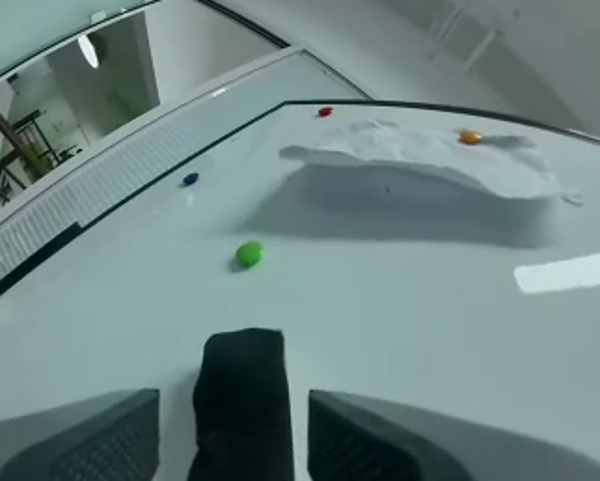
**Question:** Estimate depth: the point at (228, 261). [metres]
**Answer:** Its depth is about 0.258 meters.

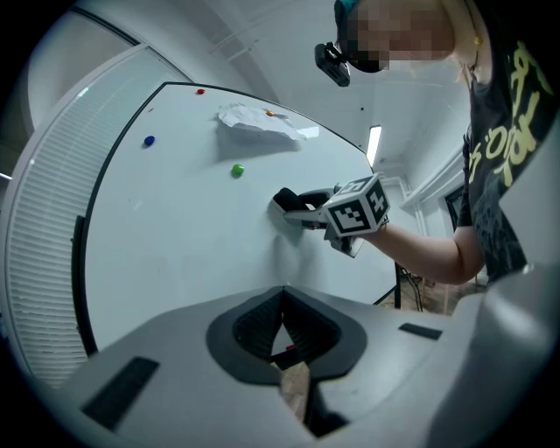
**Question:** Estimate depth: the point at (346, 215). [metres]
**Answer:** Its depth is about 0.183 meters.

